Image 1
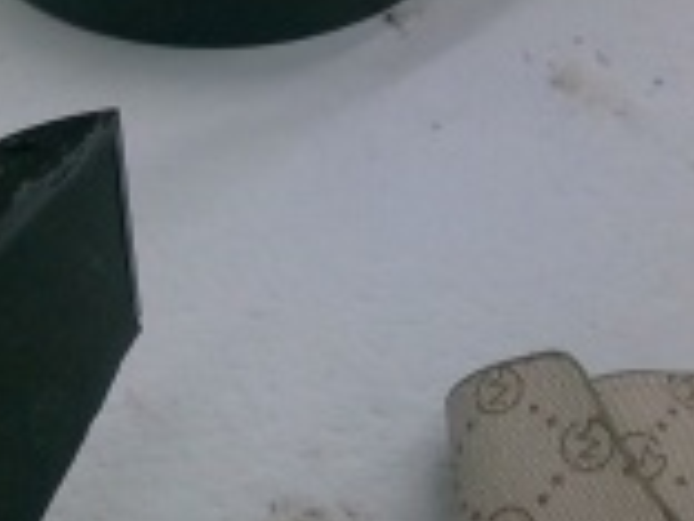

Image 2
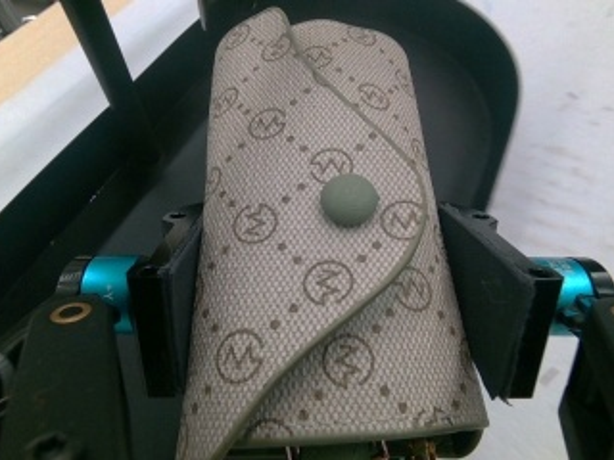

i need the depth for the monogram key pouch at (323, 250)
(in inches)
3.0 in
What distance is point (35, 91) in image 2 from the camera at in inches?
8.8 in
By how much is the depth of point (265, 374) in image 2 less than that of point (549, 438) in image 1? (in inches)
3.4 in
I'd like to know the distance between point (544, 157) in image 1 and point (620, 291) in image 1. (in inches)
1.7 in
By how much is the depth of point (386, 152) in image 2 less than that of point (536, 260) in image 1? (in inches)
5.0 in
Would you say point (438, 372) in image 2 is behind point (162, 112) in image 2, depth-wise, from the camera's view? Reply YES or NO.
NO
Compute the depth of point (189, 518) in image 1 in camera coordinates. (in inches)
6.9 in
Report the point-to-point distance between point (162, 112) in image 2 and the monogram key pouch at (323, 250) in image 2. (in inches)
6.0 in
